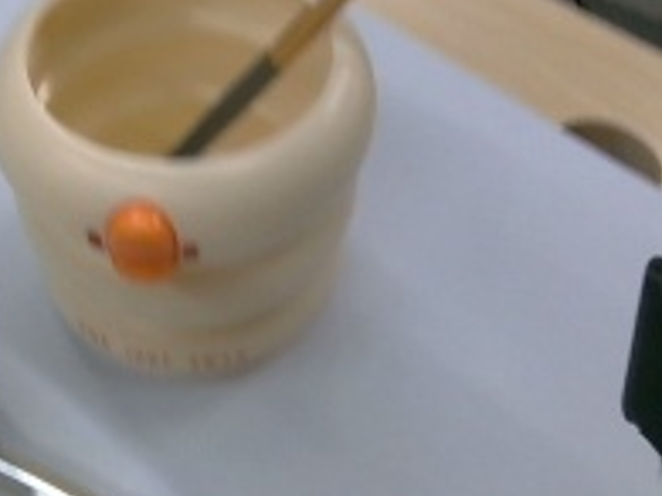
What is the depth value of the spot at pixel (100, 225)? -> approx. 0.167 m
How far is the spot at pixel (466, 463) from where the picture was taken? -> approx. 0.238 m
does the camera sit more than 0.097 m from the spot at pixel (293, 49)
Reply YES or NO. -> YES
Ranking the spot at pixel (432, 15) and the spot at pixel (8, 453) by distance from the camera, which comes out farther? -> the spot at pixel (432, 15)
In three-dimensional space, how far apart are the spot at pixel (466, 463) and the spot at pixel (432, 15)? -> approx. 0.239 m
What's the camera depth reading for the spot at pixel (578, 49)? -> approx. 0.384 m
